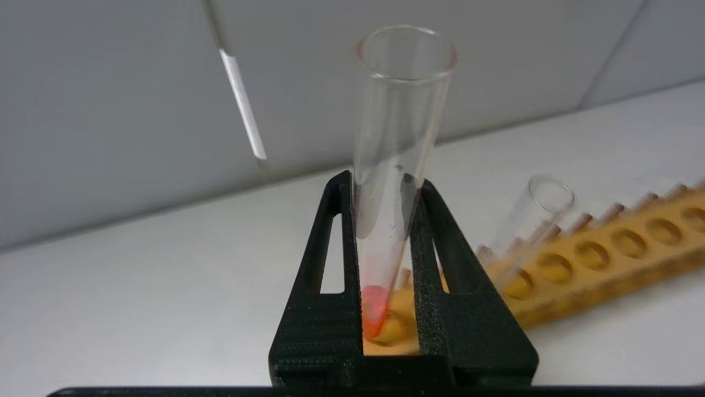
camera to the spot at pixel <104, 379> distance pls 28.8 centimetres
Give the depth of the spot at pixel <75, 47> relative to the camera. 24.9 centimetres
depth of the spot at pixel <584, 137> 43.3 centimetres
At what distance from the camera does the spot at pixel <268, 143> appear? 37.2 centimetres
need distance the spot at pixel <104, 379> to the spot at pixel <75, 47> 25.8 centimetres
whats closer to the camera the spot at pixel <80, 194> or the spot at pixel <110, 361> the spot at pixel <110, 361>
